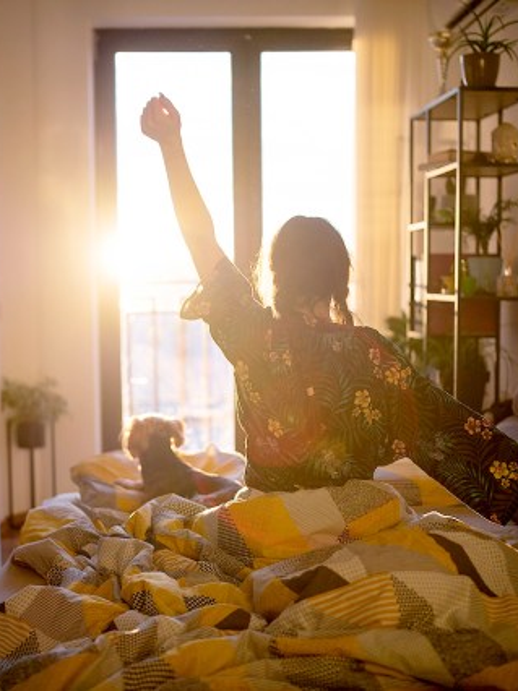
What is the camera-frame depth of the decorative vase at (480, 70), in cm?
330.5
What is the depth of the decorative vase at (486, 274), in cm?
339.5
